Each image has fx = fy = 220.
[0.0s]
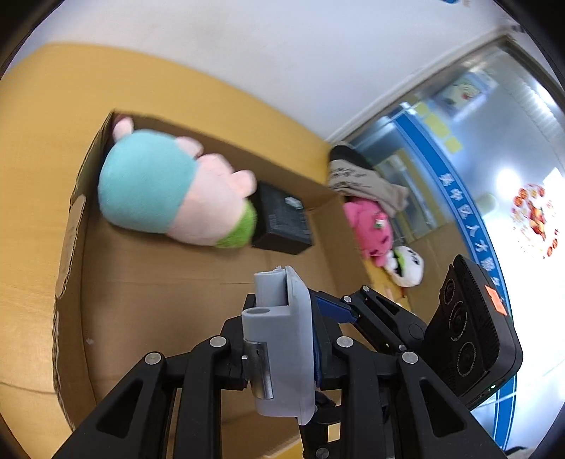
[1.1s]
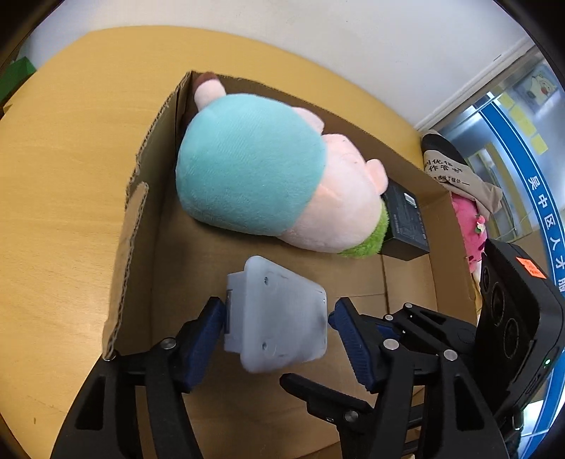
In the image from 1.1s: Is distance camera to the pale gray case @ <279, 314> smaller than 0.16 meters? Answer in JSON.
{"value": true}
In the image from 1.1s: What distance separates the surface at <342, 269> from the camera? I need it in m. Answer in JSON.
{"value_m": 0.227}
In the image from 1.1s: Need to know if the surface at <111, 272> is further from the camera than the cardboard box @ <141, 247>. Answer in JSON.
{"value": true}
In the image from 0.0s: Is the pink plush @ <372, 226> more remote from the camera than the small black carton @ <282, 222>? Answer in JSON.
{"value": true}
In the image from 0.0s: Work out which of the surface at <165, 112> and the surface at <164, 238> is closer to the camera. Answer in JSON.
{"value": "surface at <164, 238>"}
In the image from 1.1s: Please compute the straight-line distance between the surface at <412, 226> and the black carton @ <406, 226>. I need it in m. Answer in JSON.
{"value_m": 0.021}
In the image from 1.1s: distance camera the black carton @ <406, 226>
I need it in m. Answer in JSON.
{"value_m": 0.240}
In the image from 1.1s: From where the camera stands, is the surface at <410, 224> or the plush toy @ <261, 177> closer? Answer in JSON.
{"value": "plush toy @ <261, 177>"}
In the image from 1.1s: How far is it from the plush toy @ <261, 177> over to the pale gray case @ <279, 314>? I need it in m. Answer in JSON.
{"value_m": 0.081}
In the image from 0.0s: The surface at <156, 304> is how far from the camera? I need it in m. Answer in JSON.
{"value_m": 0.193}
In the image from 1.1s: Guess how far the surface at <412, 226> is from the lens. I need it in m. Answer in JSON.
{"value_m": 0.250}
